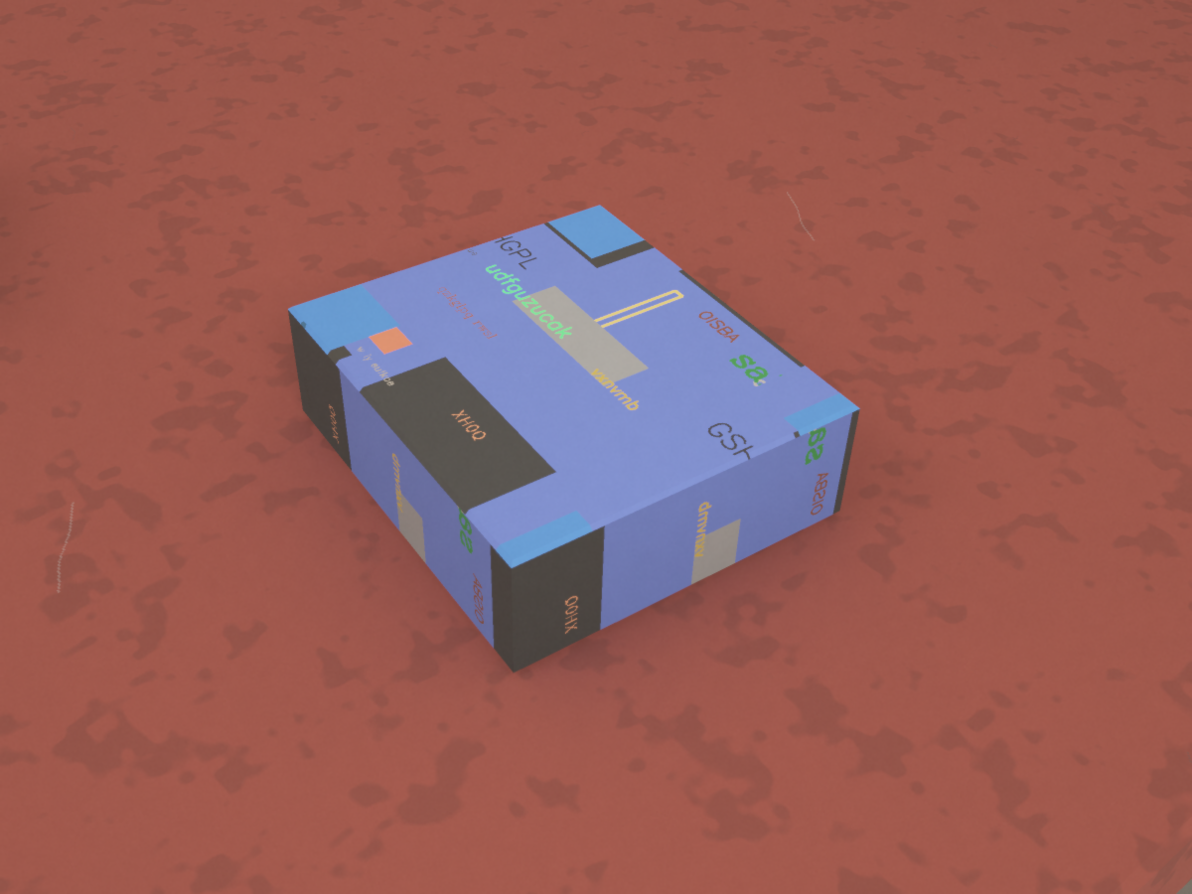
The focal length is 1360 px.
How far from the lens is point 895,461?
27.8 cm

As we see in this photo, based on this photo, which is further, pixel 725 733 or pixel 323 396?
pixel 323 396

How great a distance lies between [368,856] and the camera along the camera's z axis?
206mm

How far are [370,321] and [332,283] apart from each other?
0.204 feet

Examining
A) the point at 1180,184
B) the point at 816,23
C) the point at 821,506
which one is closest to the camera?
the point at 821,506

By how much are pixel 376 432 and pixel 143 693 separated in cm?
6.0

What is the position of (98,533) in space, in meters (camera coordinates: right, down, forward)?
(-0.094, 0.016, 0.257)

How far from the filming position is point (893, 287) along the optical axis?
32.7cm

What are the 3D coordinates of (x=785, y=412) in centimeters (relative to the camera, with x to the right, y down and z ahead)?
(3.4, -0.6, 24.6)

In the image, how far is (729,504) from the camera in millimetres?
242

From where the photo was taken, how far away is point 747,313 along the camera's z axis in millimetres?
317

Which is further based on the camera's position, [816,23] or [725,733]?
[816,23]

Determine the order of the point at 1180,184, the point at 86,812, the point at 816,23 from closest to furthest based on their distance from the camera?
1. the point at 86,812
2. the point at 1180,184
3. the point at 816,23

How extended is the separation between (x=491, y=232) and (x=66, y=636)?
150mm

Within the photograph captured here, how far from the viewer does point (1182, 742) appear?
22.6 cm

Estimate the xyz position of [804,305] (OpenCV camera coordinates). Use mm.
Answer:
(49, -33, 320)

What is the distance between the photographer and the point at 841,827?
212 millimetres

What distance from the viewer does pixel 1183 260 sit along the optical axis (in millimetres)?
339

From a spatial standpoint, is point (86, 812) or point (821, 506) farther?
point (821, 506)

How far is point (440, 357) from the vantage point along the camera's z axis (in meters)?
0.26

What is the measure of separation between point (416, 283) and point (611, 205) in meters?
0.09

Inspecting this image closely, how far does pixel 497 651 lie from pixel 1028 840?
0.301 feet

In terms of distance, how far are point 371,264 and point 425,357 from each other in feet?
0.26
